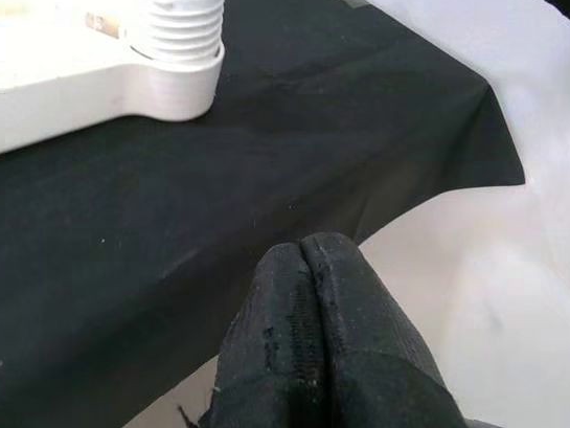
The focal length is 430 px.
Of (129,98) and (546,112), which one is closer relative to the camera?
(129,98)

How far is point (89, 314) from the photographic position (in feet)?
0.596

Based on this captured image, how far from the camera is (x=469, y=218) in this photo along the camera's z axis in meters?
0.484

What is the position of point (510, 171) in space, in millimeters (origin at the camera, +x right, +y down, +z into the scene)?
(222, -42, 421)

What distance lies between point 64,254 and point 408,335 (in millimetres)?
174

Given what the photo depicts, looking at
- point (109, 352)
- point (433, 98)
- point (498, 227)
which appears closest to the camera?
point (109, 352)

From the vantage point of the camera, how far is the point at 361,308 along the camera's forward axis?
6.8cm

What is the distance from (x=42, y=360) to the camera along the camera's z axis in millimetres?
170

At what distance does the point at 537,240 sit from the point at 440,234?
0.345 feet

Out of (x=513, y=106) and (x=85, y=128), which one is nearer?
(x=85, y=128)

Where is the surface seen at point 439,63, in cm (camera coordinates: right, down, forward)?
(14.2, -13.8, 39.1)

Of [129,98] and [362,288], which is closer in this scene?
[362,288]

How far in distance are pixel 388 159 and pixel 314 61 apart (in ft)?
0.348

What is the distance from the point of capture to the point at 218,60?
23.6cm

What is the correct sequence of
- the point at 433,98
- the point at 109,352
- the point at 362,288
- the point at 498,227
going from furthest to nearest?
the point at 498,227 > the point at 433,98 > the point at 109,352 > the point at 362,288

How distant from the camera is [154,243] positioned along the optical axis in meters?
0.210

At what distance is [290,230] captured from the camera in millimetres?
252

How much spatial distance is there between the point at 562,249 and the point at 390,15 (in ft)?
0.980

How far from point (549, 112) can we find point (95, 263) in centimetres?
39.0

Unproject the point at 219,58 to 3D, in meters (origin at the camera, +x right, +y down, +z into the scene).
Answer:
(-0.037, -0.087, 0.237)

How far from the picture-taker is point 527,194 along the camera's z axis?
0.427 m

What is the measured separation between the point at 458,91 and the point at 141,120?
0.266 m

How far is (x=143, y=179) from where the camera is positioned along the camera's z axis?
22.7cm
